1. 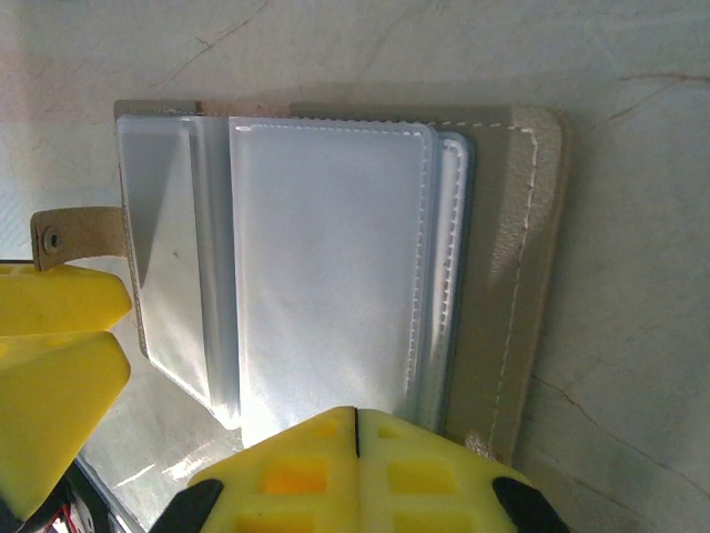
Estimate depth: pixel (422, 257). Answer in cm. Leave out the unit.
7.9
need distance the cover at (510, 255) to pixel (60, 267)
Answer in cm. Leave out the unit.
16.8
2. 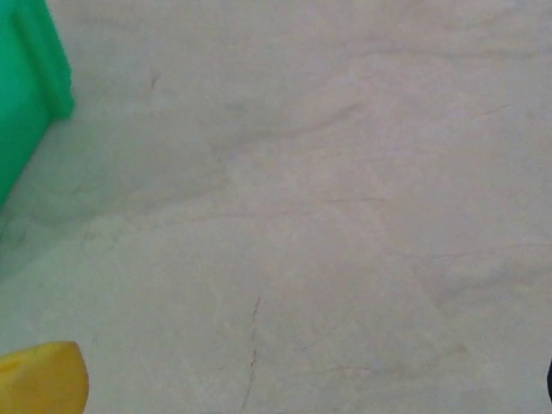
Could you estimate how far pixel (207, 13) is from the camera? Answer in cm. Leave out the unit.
32.7
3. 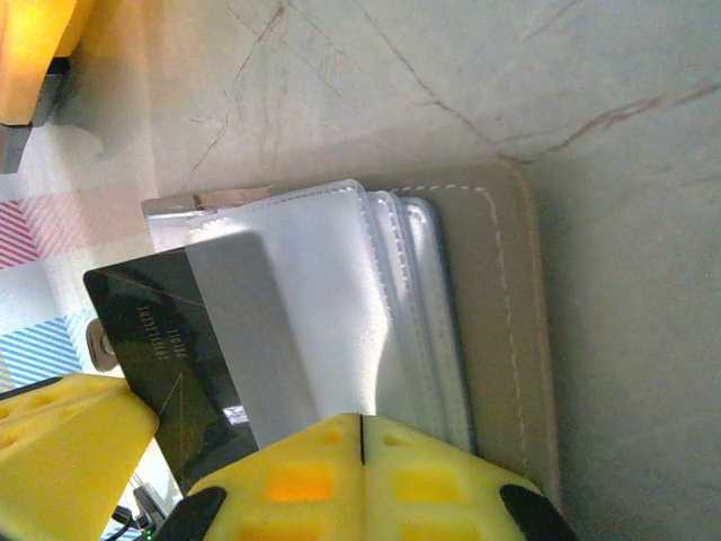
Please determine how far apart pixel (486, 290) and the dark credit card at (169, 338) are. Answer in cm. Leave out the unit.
8.8
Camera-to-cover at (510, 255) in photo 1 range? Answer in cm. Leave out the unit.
7.6
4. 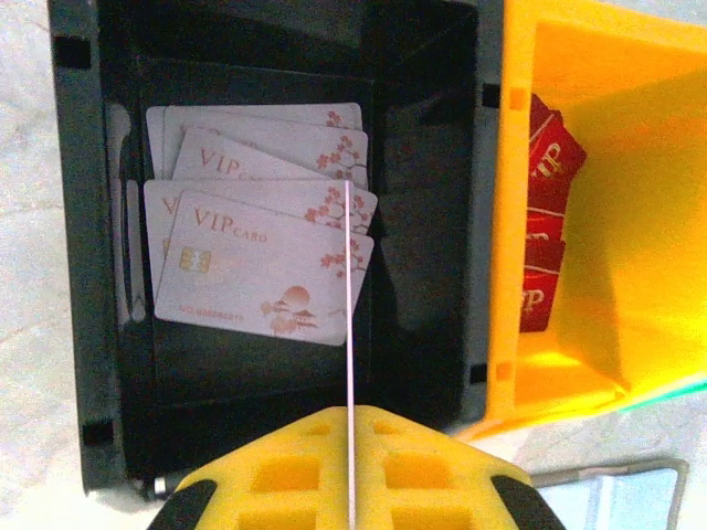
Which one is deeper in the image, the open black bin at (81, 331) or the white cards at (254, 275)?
white cards
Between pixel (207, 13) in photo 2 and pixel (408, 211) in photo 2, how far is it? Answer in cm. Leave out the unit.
19.9
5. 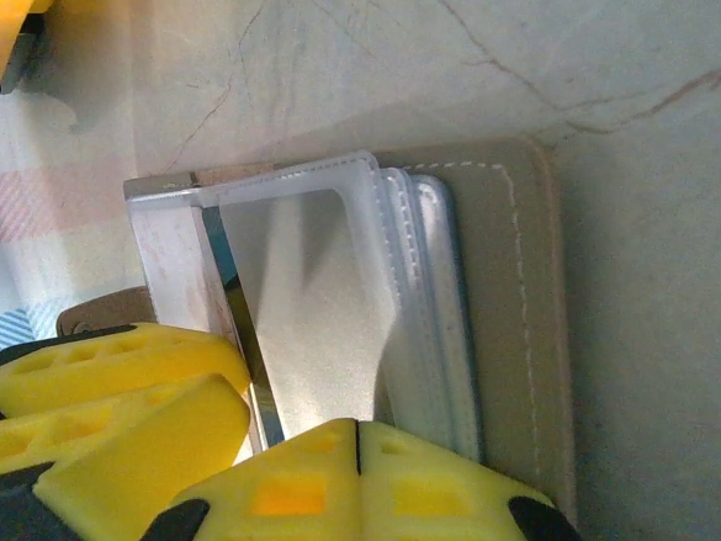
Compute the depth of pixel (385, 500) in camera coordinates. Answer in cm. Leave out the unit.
6.4
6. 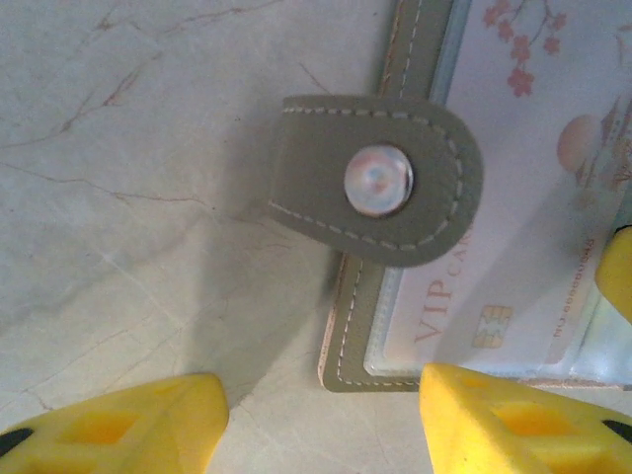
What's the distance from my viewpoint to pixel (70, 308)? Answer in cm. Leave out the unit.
7.6
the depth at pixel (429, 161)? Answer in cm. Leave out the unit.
4.8
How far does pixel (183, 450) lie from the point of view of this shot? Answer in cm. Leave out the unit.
7.5
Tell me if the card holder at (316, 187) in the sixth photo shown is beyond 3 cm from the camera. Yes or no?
Yes.
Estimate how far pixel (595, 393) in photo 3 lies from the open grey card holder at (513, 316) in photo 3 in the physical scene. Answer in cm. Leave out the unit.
1.6
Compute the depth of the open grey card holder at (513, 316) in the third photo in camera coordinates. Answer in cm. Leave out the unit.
6.5
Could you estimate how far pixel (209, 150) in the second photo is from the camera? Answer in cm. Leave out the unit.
25.9
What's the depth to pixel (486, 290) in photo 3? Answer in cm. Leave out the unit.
6.6
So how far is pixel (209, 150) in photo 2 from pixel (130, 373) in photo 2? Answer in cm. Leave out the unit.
11.9
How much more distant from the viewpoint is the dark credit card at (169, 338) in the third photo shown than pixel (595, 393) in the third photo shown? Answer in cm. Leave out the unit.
5.5
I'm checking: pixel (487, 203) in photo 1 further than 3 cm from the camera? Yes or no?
Yes.
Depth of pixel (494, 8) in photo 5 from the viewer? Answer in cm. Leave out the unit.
6.1
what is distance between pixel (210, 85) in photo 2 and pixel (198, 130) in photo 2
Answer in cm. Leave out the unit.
3.7
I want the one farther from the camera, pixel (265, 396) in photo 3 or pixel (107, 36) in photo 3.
pixel (107, 36) in photo 3
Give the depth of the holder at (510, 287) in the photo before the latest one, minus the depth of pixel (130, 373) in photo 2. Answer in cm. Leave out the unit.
-12.5
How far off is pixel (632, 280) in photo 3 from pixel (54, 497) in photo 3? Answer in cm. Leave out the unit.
12.5
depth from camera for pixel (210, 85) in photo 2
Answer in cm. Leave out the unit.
28.7
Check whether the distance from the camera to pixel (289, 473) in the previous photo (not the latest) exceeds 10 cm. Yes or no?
No.
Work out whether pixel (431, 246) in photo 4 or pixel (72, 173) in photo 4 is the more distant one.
pixel (431, 246) in photo 4
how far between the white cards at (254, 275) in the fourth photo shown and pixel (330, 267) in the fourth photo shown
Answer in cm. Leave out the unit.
3.4
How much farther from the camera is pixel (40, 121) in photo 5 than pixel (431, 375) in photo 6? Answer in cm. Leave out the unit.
16.6
